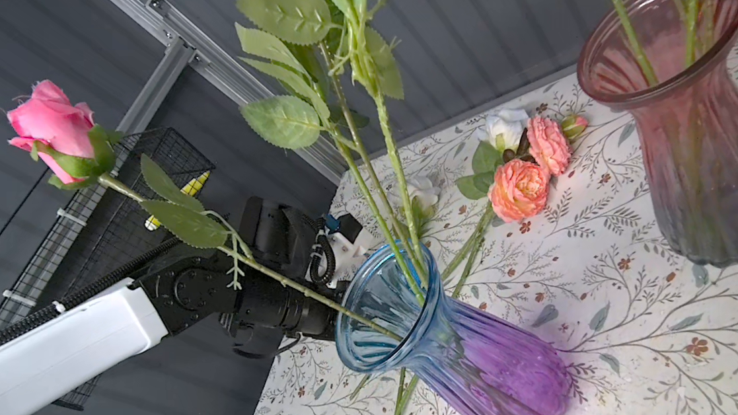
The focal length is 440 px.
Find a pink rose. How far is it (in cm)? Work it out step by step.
Pixel: (518, 189)
Edges: (490, 189), (547, 192)
Size in pixels = sqrt((547 - 490)^2 + (192 - 189)^2) = 57 px
True size ≈ 7.1 cm
Depth = focal length * true size / size in pixels = 440 * 7.1 / 57 = 54.8 cm
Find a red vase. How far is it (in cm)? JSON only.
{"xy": [721, 186], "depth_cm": 32.2}
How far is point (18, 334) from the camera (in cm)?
34.7
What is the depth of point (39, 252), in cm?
63.0
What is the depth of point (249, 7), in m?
0.238
